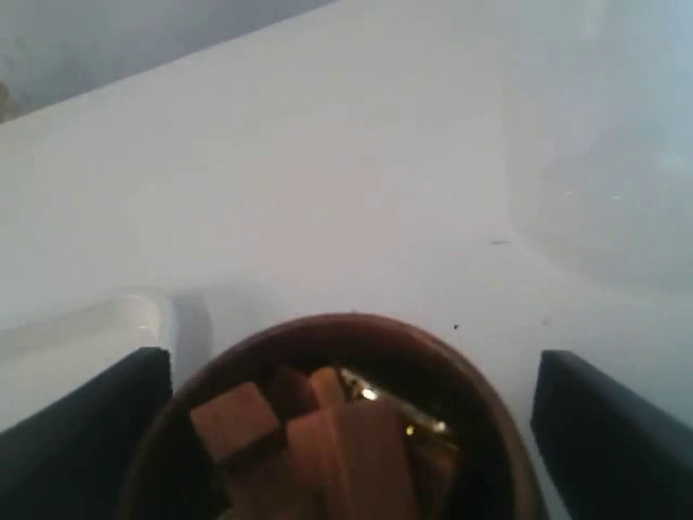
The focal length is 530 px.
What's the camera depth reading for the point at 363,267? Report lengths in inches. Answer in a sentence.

The z-distance from the camera to the point at 363,267 is 9 in.

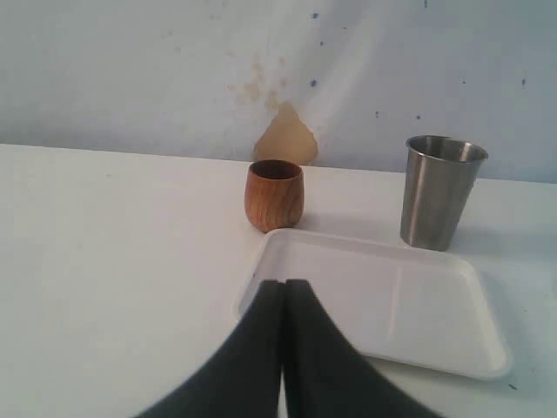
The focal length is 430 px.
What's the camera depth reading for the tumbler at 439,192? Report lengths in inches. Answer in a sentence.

The z-distance from the camera to the tumbler at 439,192 is 18 in.

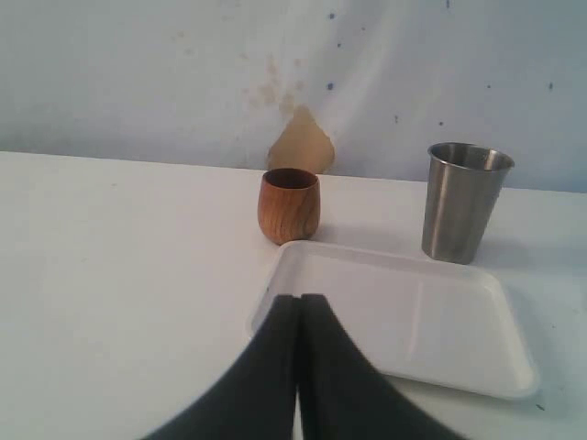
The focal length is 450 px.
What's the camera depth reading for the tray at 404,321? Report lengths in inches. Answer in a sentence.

The z-distance from the camera to the tray at 404,321 is 16 in.

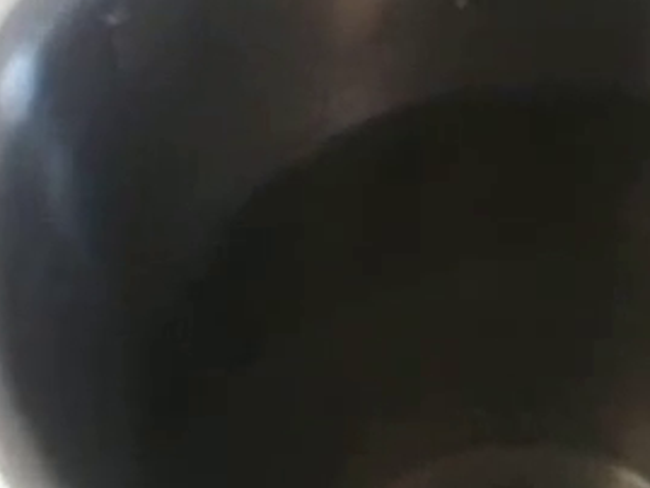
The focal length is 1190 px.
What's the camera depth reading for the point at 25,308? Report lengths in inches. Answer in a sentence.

The z-distance from the camera to the point at 25,308 is 3 in.

